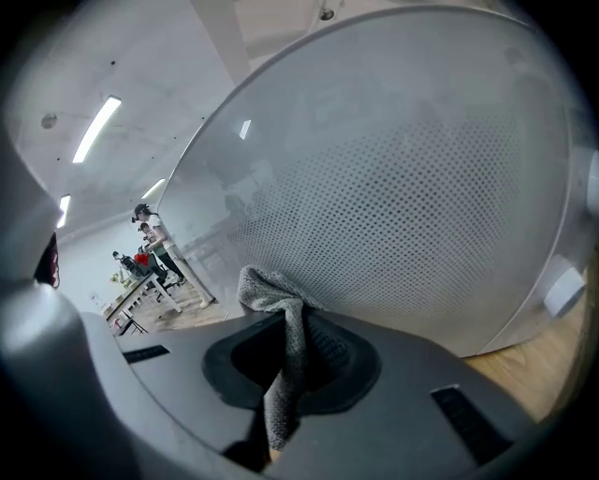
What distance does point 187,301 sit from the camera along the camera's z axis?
76.41 inches

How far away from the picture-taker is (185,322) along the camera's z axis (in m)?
1.454

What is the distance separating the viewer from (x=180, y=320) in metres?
1.520

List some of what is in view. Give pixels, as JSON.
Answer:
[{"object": "grey cloth", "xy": [280, 308]}]

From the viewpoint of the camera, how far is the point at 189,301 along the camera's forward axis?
6.303 ft
